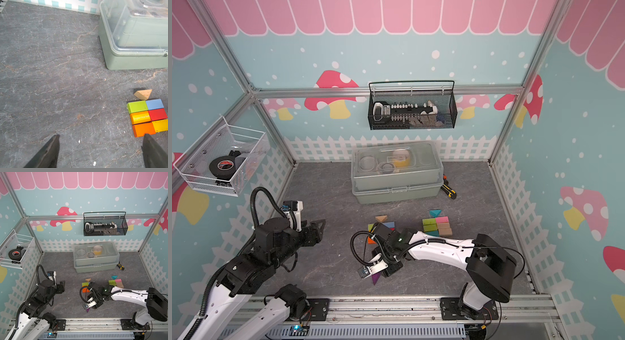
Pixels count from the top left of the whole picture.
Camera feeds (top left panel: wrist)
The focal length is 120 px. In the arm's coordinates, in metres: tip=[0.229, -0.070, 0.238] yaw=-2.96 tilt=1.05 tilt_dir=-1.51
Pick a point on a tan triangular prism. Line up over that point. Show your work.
Tan triangular prism: at (143, 94)
Going straight down, the gripper lands at: (82, 151)
Gap right in the picture: about 0.179 m
Gap up in the picture: about 0.147 m
Picture right, in the arm's axes = (cos(yaw), sin(yaw)) = (cos(-2.96), sin(-2.96)) = (-0.984, -0.181)
Picture up, in the arm's axes = (-sin(yaw), cos(yaw)) = (0.181, -0.984)
Move = gap right * picture right + gap up * picture up = 0.179 * (-0.984, -0.181) + 0.147 * (0.181, -0.984) = (-0.150, -0.177) m
Goal = tip + move = (0.229, -0.070) + (-0.150, -0.177) = (0.079, -0.247) m
Length of the move = sqrt((-0.150)^2 + (-0.177)^2) = 0.232 m
Already lined up (within 0.02 m)? 0.232 >= 0.02, so no
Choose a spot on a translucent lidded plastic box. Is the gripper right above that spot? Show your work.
Translucent lidded plastic box: at (167, 30)
Going straight down, the gripper lands at: (82, 151)
Gap right in the picture: about 0.195 m
Gap up in the picture: about 0.257 m
Picture right, in the arm's axes = (cos(yaw), sin(yaw)) = (cos(-2.96), sin(-2.96)) = (-0.984, -0.181)
Picture up, in the arm's axes = (-sin(yaw), cos(yaw)) = (0.181, -0.984)
Move = gap right * picture right + gap up * picture up = 0.195 * (-0.984, -0.181) + 0.257 * (0.181, -0.984) = (-0.145, -0.288) m
Goal = tip + move = (0.229, -0.070) + (-0.145, -0.288) = (0.084, -0.358) m
Length of the move = sqrt((-0.145)^2 + (-0.288)^2) = 0.322 m
Lined up (within 0.02 m)? 0.322 >= 0.02, so no
